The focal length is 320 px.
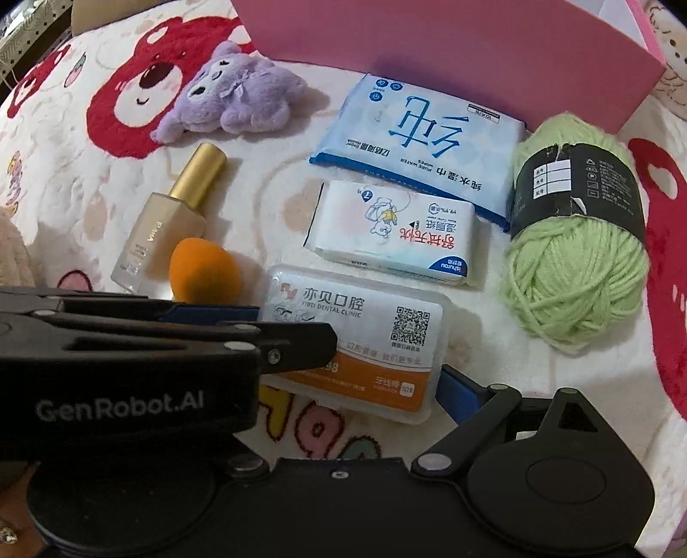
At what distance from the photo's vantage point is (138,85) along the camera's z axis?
0.25 m

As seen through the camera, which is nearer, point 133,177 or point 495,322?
point 495,322

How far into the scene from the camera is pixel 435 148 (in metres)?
0.18

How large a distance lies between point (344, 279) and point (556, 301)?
0.336 ft

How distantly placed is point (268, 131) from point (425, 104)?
11.5 centimetres

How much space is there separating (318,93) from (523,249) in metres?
0.19

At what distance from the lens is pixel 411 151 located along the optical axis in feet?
0.61

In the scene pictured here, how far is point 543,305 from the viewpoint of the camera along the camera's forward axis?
12.7 cm

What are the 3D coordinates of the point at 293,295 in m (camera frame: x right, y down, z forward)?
(-0.023, -0.003, 0.159)

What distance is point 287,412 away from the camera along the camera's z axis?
177mm

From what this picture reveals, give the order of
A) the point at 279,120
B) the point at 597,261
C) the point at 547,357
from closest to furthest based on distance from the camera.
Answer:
the point at 597,261
the point at 547,357
the point at 279,120

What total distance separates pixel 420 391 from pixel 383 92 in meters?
0.20

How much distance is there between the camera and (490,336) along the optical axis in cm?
17.2

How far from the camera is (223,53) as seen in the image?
0.20 m

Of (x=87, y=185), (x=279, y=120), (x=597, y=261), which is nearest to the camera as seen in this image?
(x=597, y=261)

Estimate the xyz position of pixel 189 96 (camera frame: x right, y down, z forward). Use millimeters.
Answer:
(-115, -158, 192)

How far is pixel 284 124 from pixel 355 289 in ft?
0.44

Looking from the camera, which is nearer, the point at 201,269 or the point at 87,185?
the point at 201,269

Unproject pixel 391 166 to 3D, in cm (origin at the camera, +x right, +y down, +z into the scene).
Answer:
(3.3, -8.4, 18.7)

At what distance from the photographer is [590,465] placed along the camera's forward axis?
0.151 feet

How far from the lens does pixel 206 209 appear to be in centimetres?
20.5

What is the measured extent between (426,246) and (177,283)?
0.450ft
